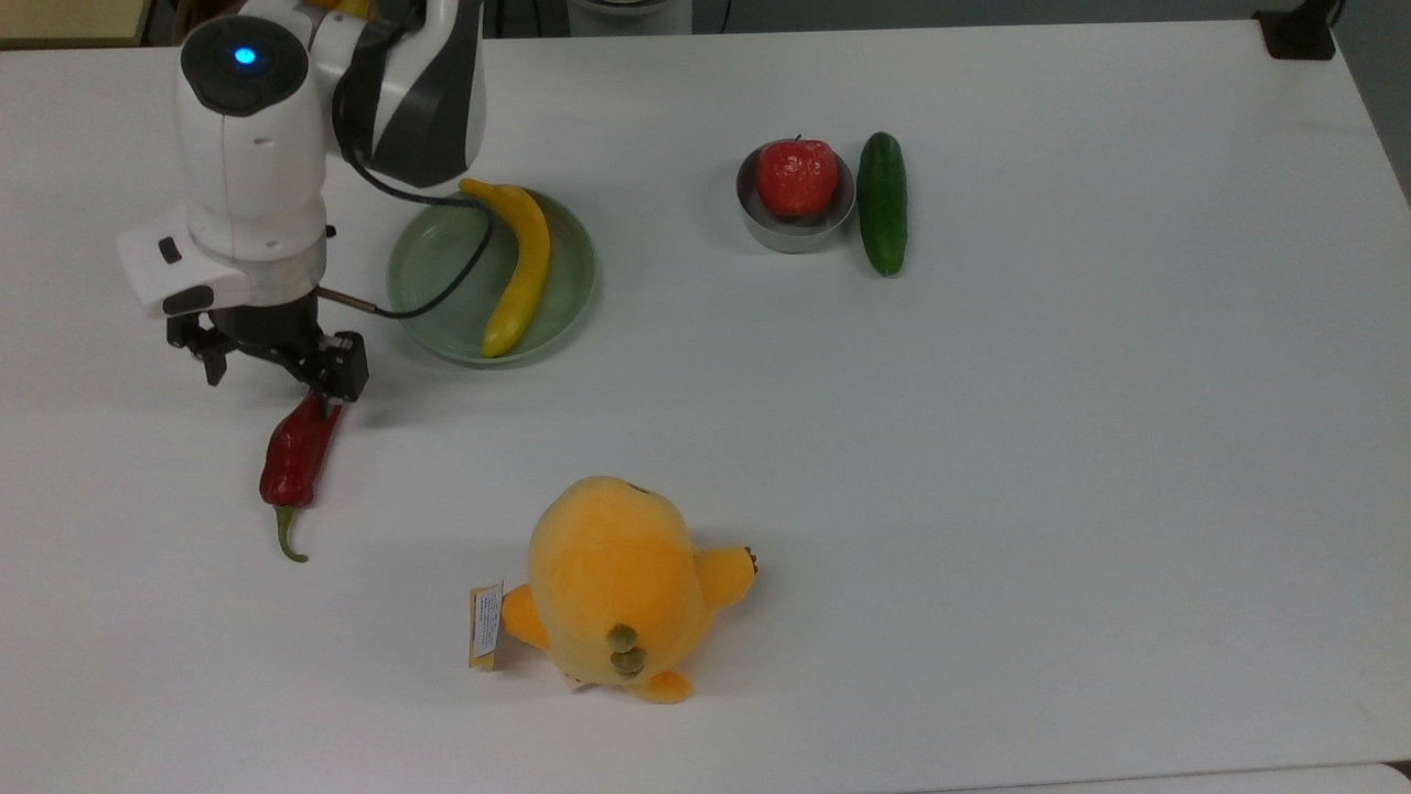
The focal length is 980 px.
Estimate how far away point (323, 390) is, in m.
0.797
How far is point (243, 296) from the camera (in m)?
0.665
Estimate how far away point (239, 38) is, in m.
0.571
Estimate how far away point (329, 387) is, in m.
0.797
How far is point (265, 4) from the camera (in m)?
0.635
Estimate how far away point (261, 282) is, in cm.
66.3
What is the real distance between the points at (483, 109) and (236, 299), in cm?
21.2
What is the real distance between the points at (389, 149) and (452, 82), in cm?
6.2
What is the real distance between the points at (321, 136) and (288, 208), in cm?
5.0
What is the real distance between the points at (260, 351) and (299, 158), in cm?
23.0
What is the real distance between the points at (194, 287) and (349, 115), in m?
0.152
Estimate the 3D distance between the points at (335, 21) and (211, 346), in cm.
28.0
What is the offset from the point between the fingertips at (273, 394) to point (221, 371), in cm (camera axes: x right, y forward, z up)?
-3.8, -1.4, 1.9
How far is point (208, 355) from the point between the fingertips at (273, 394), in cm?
6.5
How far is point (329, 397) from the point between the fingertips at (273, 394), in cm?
6.7
